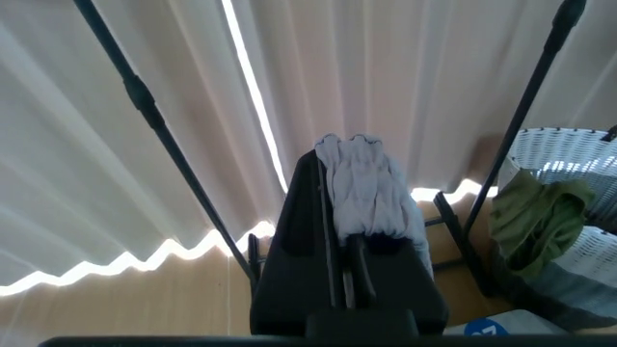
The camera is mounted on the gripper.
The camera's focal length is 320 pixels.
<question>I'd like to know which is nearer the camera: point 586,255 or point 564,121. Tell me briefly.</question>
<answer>Should be point 586,255.</answer>
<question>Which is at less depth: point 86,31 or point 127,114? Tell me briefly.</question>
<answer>That would be point 86,31.</answer>
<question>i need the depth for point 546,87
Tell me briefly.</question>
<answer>Around 35.0 inches.</answer>
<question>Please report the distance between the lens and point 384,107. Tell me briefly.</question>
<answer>I'd say 33.9 inches.</answer>
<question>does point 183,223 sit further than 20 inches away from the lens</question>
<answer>Yep.</answer>
